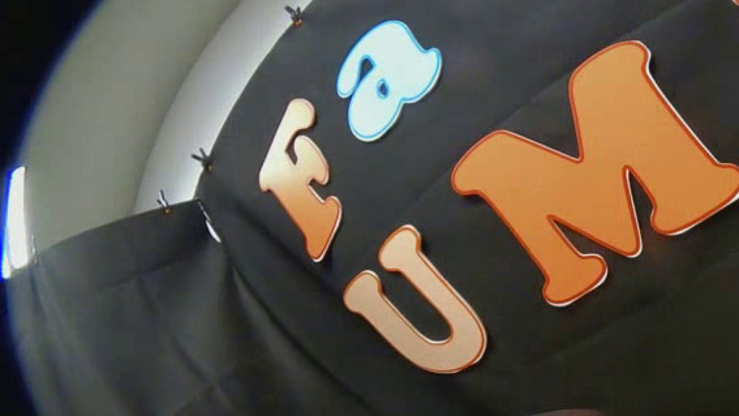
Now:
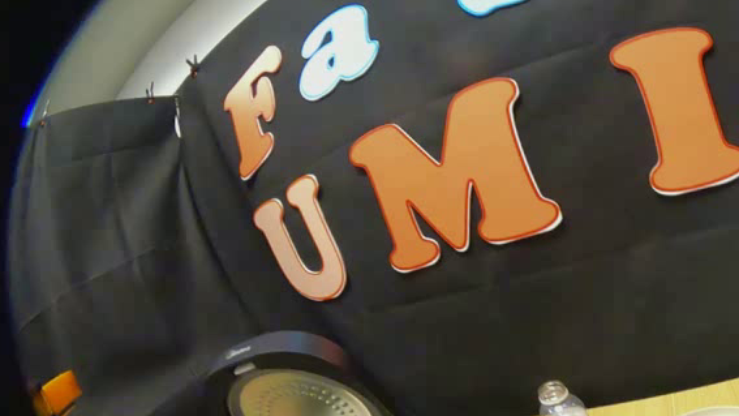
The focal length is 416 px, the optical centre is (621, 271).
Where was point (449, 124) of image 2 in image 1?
[575, 109]
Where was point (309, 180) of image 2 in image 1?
[406, 233]
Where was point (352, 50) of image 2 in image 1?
[406, 67]
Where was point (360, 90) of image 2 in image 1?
[436, 107]
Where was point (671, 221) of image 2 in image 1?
out of view
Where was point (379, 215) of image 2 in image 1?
[514, 245]
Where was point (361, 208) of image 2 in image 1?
[486, 244]
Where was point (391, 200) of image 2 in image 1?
[525, 221]
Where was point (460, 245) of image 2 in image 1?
[632, 250]
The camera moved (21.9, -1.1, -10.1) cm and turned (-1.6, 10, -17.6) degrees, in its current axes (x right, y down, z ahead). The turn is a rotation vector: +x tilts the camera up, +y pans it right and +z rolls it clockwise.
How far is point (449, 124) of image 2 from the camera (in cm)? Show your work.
In image 1: (575, 109)
Lens distortion: too large to triangulate
Depth ~ 62.6 cm
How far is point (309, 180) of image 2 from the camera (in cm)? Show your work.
In image 1: (406, 233)
Lens distortion: too large to triangulate
Depth ~ 68.4 cm
